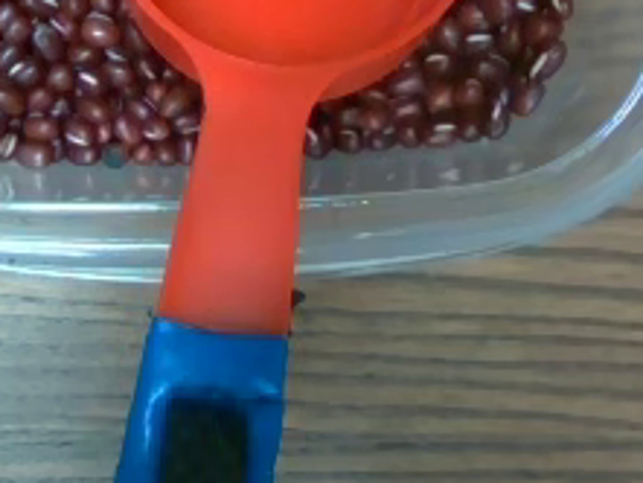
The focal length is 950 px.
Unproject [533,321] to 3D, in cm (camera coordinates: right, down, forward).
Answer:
(4.8, 1.8, 23.2)

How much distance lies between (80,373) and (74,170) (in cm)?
5.9

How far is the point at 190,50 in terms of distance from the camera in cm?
14.8

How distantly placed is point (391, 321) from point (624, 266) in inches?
2.13

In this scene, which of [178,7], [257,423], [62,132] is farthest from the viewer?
[62,132]

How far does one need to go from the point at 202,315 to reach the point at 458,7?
89 mm

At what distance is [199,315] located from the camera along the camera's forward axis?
136 millimetres

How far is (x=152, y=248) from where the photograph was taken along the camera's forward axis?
0.496 feet

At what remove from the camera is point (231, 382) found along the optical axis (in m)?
0.136

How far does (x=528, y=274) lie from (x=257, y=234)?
10.7cm

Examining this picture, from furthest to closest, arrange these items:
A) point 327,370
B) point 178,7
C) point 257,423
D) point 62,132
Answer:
point 327,370, point 62,132, point 178,7, point 257,423

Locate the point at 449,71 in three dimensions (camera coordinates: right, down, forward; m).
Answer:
(0.024, -0.034, 0.192)

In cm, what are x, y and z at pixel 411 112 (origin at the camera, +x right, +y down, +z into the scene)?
(1.7, -2.6, 19.4)

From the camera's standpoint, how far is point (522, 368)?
0.233m

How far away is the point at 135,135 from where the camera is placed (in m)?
0.190

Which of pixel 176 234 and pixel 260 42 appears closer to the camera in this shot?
pixel 176 234

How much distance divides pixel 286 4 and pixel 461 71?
0.040 meters

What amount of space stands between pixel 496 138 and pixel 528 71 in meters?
0.014

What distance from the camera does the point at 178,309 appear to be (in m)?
0.137

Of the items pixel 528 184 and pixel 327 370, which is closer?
pixel 528 184

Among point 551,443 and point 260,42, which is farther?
point 551,443

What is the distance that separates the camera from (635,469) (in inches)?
9.40

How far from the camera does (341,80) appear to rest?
0.501 ft
